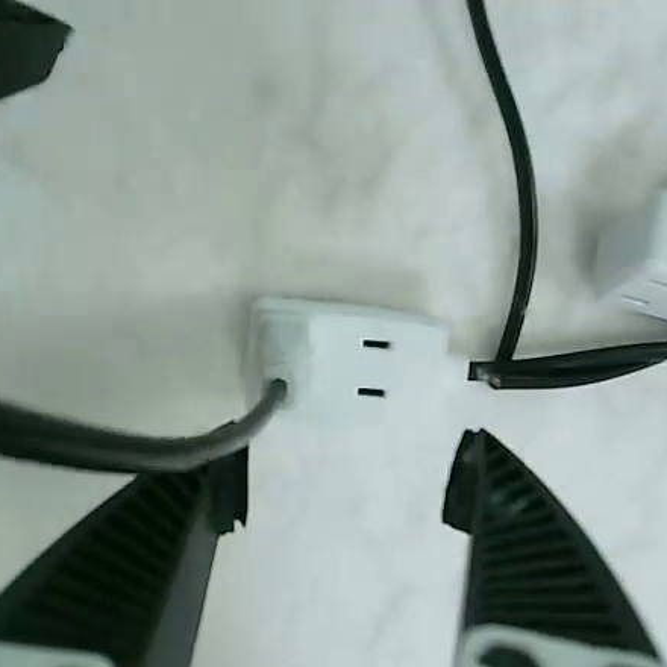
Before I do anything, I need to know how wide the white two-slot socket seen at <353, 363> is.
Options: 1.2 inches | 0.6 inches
1.2 inches
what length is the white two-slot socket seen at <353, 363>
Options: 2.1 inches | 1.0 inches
2.1 inches
